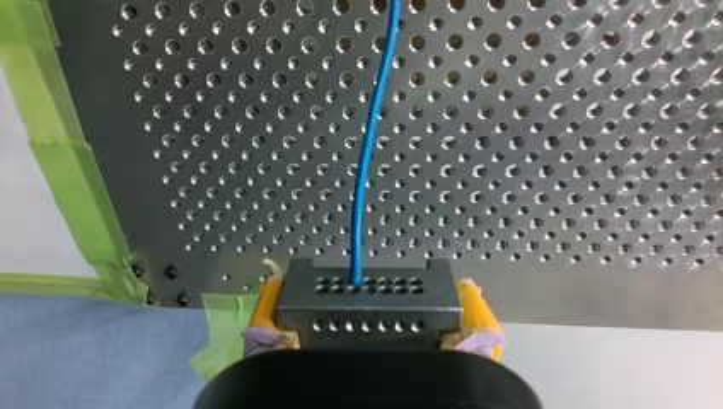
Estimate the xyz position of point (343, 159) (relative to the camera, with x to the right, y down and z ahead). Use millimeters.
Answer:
(-13, -38, 329)

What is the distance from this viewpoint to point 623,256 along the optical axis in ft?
1.155

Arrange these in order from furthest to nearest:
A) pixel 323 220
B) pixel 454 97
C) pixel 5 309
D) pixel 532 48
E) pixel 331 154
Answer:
pixel 5 309 → pixel 323 220 → pixel 331 154 → pixel 454 97 → pixel 532 48

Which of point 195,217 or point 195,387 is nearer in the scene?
point 195,217

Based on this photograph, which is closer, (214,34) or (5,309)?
(214,34)

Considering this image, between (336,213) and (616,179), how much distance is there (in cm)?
18.0

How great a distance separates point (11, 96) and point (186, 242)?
14.6 centimetres

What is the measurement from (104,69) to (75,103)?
35 mm

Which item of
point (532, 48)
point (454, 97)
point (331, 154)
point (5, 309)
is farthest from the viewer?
point (5, 309)

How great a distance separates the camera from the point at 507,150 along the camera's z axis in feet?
1.028

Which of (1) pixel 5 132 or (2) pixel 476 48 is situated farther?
(1) pixel 5 132

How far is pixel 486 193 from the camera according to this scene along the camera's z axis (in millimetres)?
333

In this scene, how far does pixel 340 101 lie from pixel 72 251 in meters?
0.262

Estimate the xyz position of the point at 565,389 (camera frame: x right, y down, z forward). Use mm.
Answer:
(186, 158, 477)

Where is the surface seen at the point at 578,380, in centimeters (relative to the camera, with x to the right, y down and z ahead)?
(19.3, 14.5, 46.1)

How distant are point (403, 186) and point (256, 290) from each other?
0.510 feet

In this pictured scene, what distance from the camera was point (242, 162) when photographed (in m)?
0.339

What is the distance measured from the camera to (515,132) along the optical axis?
305 mm

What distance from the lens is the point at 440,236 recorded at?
1.175ft

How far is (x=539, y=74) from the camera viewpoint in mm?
283

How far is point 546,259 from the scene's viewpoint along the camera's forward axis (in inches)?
14.29

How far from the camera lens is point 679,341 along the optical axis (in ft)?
1.349

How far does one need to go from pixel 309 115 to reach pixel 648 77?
19.1 cm
